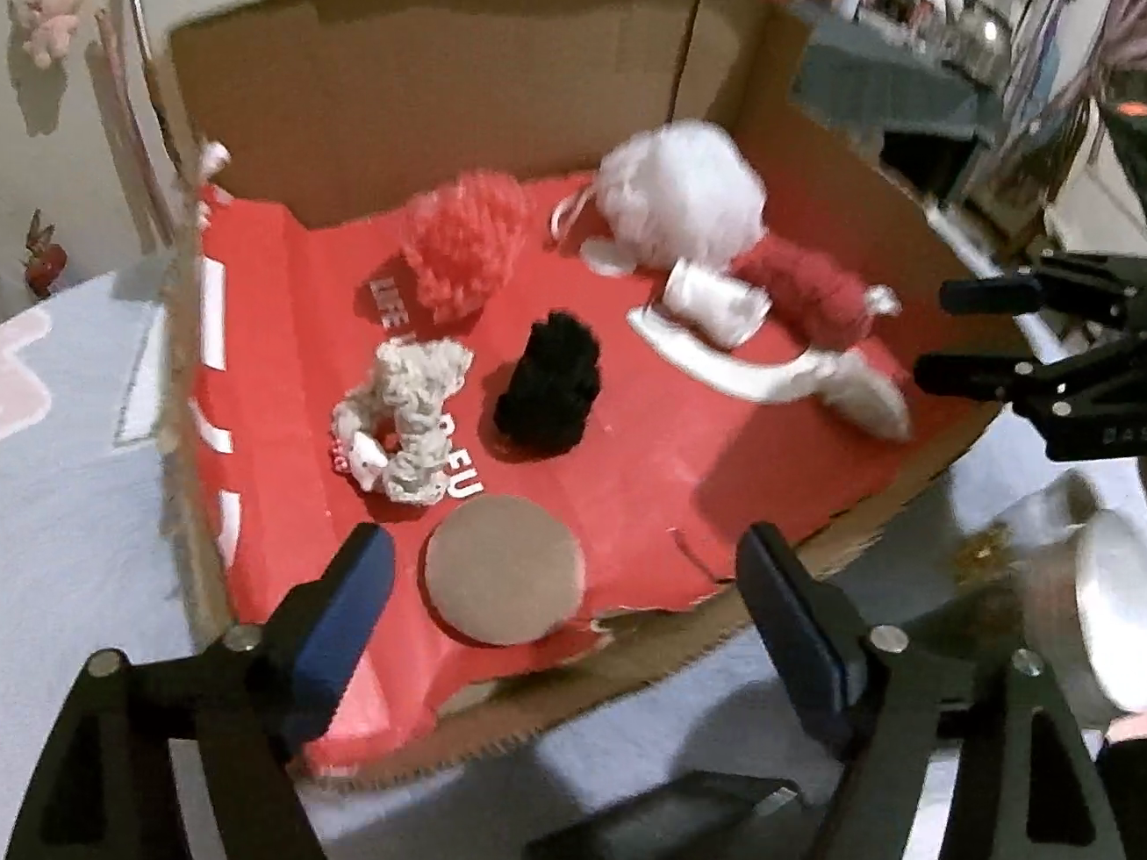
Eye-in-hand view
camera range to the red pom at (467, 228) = 8.1in
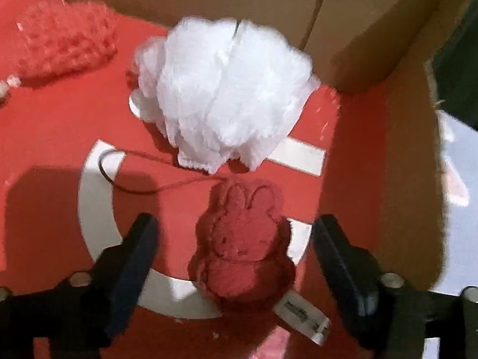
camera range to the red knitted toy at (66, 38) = 6.5in
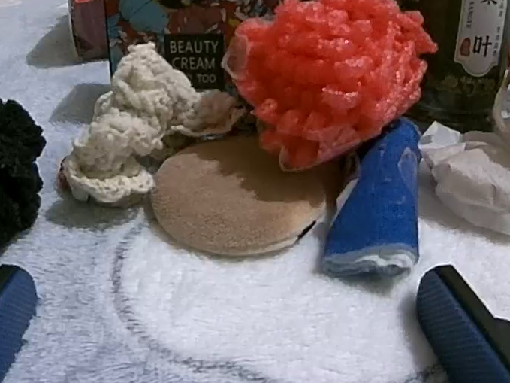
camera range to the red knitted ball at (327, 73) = 4.6in
